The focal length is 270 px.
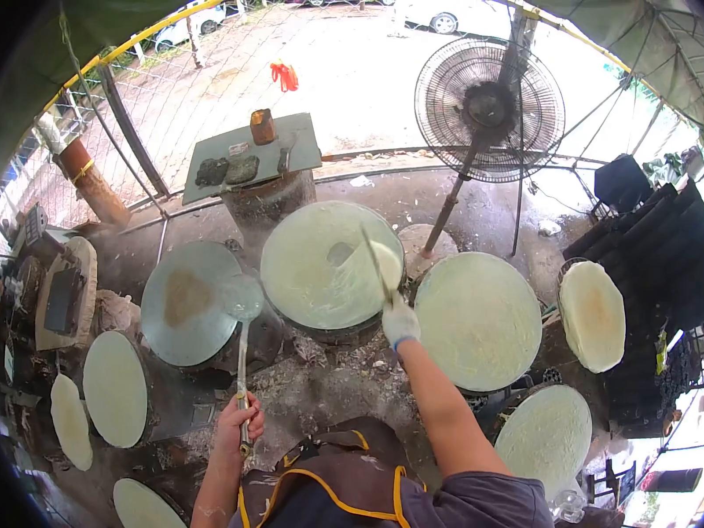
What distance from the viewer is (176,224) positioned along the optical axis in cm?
174.8

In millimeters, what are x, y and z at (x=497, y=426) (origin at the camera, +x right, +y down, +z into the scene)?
(380, 435, 547)

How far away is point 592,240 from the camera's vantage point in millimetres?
1256

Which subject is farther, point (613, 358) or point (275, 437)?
point (275, 437)

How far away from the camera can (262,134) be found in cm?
79.6

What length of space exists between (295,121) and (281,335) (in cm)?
86.5

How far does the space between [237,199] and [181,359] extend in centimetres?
51.6

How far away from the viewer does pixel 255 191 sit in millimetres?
793

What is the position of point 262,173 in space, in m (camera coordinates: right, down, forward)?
(-0.282, -0.279, 0.779)

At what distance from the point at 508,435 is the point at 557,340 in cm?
46.4

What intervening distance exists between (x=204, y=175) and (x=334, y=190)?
119.3cm

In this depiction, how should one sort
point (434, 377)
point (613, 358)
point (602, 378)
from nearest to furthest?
point (434, 377), point (613, 358), point (602, 378)

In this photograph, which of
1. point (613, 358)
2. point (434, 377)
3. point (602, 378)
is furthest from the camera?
point (602, 378)

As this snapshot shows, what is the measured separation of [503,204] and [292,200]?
1.76 m

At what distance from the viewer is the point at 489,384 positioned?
57.4cm

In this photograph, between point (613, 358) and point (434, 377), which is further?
point (613, 358)

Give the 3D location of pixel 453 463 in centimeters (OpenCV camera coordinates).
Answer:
(12.6, 26.1, 26.3)

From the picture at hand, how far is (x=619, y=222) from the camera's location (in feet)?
3.67

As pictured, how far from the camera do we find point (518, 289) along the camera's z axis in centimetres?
68.0

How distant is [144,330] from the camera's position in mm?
642

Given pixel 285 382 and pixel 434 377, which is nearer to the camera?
pixel 434 377

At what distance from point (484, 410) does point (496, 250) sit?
1332 millimetres

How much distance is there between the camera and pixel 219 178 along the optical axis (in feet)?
2.52
